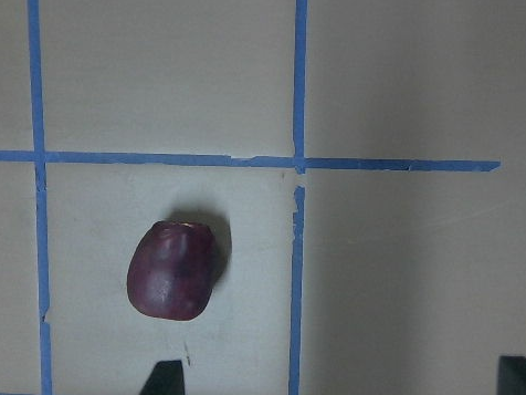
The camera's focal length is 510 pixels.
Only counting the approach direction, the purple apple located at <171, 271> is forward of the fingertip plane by 10.2 in.
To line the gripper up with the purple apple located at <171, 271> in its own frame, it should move 4.7 in left and 1.7 in down.
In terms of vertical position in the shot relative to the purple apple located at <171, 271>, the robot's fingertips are further down.
